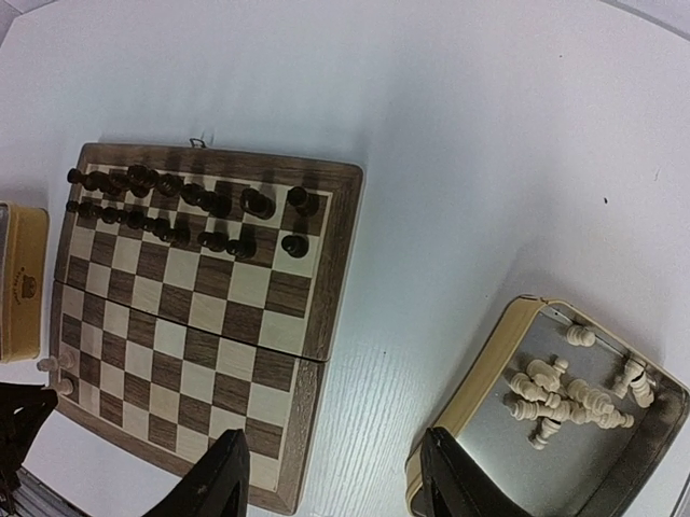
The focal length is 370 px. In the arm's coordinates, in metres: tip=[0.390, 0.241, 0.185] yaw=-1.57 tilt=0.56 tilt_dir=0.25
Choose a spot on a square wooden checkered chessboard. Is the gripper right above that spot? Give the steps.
Square wooden checkered chessboard: pixel (195, 344)
Spot straight below the gripper: (372, 345)
Error right in the picture ≈ -0.136 m
Error up in the picture ≈ 0.001 m
Picture right, in the arm's axes = (cos(yaw), sin(yaw)) = (cos(-1.57), sin(-1.57)) = (0.001, -1.000)
Picture up, in the arm's axes = (-sin(yaw), cos(yaw)) = (1.000, 0.001)
Move = error right × picture right + error up × picture up = -0.136 × (0.001, -1.000) + 0.001 × (1.000, 0.001) = (0.001, 0.136) m
New position = tip + move = (0.390, 0.241) + (0.001, 0.136) = (0.391, 0.377) m
Distance to move = √(0.001² + 0.136²) = 0.136 m
Lined up (within 0.02 m)? 0.136 ≥ 0.02, so no
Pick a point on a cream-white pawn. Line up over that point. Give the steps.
Cream-white pawn: pixel (580, 336)
Spot straight below the gripper: (372, 345)
Error right in the picture ≈ 0.160 m
Error up in the picture ≈ 0.002 m
Picture right, in the arm's axes = (cos(yaw), sin(yaw)) = (cos(-1.57), sin(-1.57)) = (0.001, -1.000)
Picture up, in the arm's axes = (-sin(yaw), cos(yaw)) = (1.000, 0.001)
Move = error right × picture right + error up × picture up = 0.160 × (0.001, -1.000) + 0.002 × (1.000, 0.001) = (0.002, -0.160) m
New position = tip + move = (0.390, 0.241) + (0.002, -0.160) = (0.392, 0.081) m
Distance to move = √(0.002² + (-0.160)²) = 0.160 m
Lined up before the move (within 0.02 m)? 0.160 ≥ 0.02, so no
